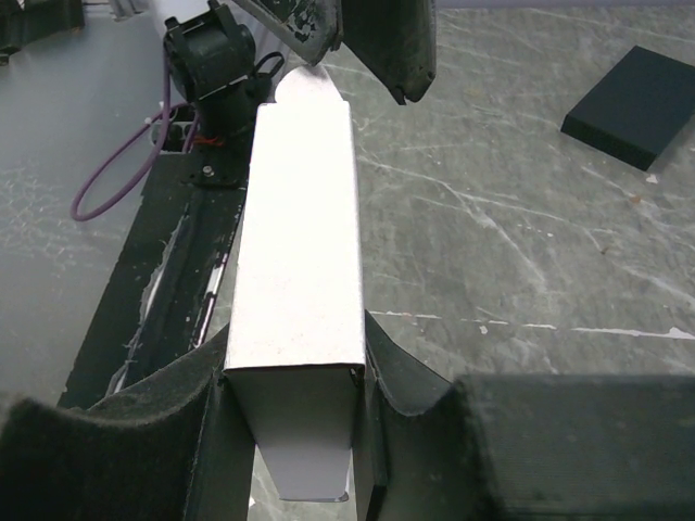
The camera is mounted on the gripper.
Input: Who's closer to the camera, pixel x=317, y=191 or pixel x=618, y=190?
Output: pixel x=317, y=191
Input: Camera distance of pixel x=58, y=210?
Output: 0.534 m
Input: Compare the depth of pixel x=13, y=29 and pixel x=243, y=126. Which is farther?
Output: pixel x=13, y=29
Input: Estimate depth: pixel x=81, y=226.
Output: 0.518 m
